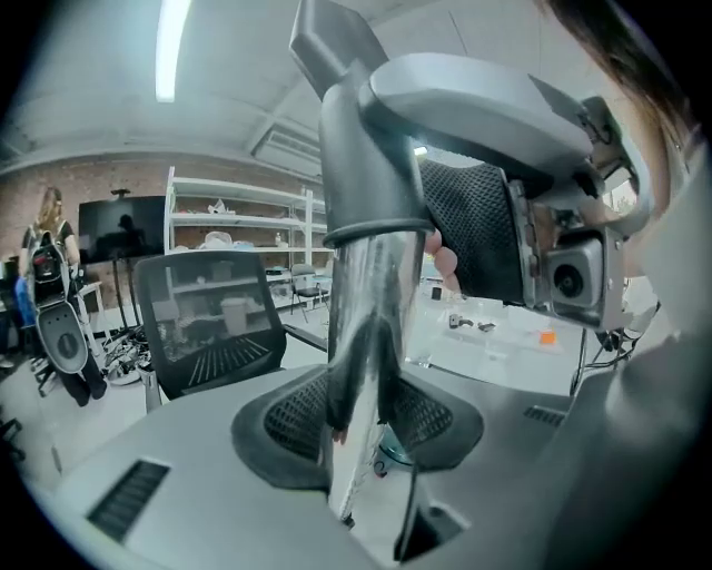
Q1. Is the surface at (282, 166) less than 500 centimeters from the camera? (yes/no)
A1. yes

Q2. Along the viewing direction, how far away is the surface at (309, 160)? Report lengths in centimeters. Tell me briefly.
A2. In this image, the depth of the surface at (309, 160) is roughly 266.8 centimeters.

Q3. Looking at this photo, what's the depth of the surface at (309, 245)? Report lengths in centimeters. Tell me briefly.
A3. Measured from the camera, the surface at (309, 245) is 289.0 centimeters away.

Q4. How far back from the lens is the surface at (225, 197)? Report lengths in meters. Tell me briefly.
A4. Relative to the camera, the surface at (225, 197) sits at a depth of 2.193 meters.

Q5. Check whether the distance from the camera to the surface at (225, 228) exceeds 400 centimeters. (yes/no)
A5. no

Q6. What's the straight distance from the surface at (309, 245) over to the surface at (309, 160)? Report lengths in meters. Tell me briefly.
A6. Between the surface at (309, 245) and the surface at (309, 160), the distance is 1.606 meters.

